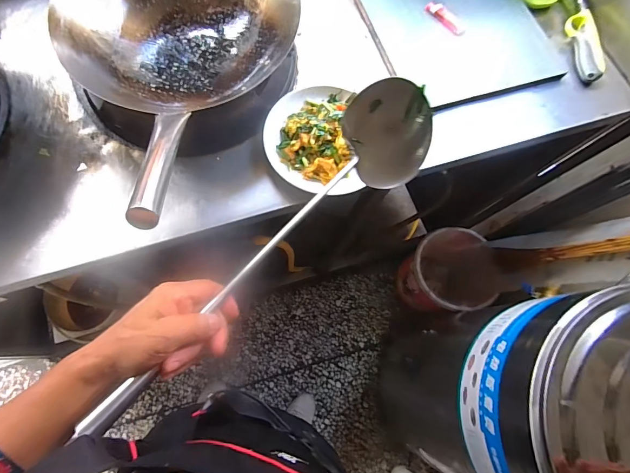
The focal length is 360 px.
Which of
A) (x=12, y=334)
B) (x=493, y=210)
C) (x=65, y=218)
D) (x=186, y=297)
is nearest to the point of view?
(x=186, y=297)

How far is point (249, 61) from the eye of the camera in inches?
22.45

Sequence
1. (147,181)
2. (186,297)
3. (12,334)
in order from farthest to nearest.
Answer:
(12,334) > (147,181) > (186,297)

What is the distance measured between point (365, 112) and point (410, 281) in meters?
0.770

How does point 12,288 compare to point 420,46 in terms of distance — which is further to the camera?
point 420,46

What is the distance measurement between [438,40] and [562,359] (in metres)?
0.528

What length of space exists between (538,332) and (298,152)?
0.447 metres

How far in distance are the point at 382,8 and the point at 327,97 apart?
213mm

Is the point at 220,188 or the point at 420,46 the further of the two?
the point at 420,46

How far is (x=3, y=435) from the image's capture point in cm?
22.7

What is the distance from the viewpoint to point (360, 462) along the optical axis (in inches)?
41.71

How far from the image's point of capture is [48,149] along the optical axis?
0.492 meters

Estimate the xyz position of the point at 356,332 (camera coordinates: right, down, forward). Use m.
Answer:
(0.127, 0.317, 1.199)

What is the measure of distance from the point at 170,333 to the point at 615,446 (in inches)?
22.16

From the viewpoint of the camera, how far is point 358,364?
1.168 metres

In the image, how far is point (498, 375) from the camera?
596 mm

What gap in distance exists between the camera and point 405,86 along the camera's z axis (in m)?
0.418

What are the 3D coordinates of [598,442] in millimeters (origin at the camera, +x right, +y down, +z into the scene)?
(348, 256, 487)

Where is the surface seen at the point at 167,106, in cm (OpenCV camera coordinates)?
(-22.7, -19.9, 52.0)

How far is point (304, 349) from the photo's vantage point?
1.165 metres

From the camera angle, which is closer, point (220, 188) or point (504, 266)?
point (220, 188)

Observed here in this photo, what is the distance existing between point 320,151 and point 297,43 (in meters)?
0.227

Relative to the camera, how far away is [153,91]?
535 millimetres
